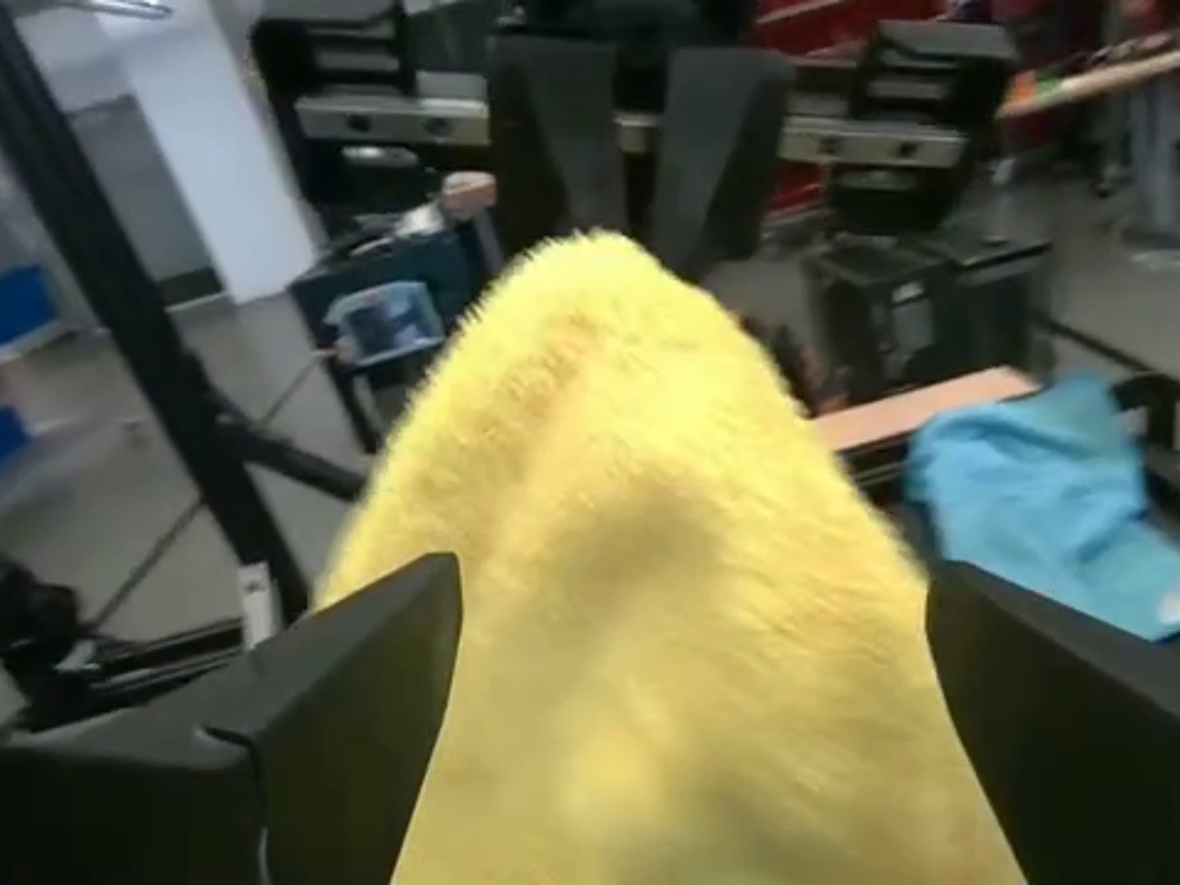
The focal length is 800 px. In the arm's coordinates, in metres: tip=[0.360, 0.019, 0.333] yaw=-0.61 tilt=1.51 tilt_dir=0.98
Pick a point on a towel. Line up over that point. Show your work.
Towel: pixel (647, 495)
Going straight down, the gripper lands at: (716, 637)
Offset right in the image ≈ -0.005 m
Offset up in the image ≈ 0.012 m
Image right, in the arm's axes = (cos(yaw), sin(yaw)) = (cos(-0.61), sin(-0.61)) = (0.820, -0.573)
Image up, in the arm's axes = (-sin(yaw), cos(yaw)) = (0.573, 0.820)
Move = offset right * image right + offset up * image up = -0.005 * (0.820, -0.573) + 0.012 * (0.573, 0.820) = (0.003, 0.013) m
New position = tip + move = (0.360, 0.019) + (0.003, 0.013) = (0.363, 0.032) m
Length of the move = sqrt(0.003^2 + 0.013^2) = 0.013 m
Lined up to begin with (within 0.02 m)? 0.013 < 0.02, so yes
